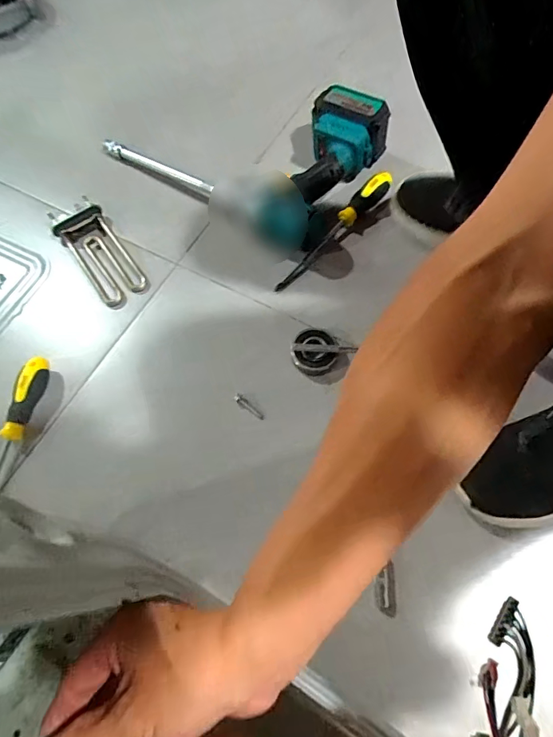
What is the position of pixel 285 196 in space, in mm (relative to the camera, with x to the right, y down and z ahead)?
(13, -236, 595)

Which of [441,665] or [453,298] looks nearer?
[453,298]

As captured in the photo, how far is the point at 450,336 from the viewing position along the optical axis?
19.9 centimetres

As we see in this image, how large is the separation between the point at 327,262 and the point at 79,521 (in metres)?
0.444

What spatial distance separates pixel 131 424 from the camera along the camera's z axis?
0.518m

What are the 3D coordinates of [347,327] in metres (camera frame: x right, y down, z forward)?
(0.093, -0.054, 0.567)

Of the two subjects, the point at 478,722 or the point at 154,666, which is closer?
the point at 154,666

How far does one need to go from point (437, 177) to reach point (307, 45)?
35.8cm

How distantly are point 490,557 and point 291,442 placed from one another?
9.39 inches

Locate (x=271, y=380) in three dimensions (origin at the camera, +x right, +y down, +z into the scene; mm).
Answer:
(-6, 14, 534)

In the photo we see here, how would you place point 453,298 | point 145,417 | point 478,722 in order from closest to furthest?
1. point 453,298
2. point 478,722
3. point 145,417

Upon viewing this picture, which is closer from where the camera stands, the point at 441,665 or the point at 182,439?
the point at 441,665

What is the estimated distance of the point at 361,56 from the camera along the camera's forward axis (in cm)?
80.8

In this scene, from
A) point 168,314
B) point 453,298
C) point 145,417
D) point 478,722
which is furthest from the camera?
point 168,314

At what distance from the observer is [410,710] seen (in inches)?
15.46

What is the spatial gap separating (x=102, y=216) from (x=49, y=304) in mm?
150

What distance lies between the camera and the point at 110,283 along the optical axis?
1.936ft

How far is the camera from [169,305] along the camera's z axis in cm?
57.8

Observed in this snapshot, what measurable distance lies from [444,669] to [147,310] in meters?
0.518

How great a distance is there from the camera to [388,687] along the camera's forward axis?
40.0 centimetres

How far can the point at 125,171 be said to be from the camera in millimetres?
678

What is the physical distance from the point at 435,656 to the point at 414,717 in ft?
0.173

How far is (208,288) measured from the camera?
590 mm
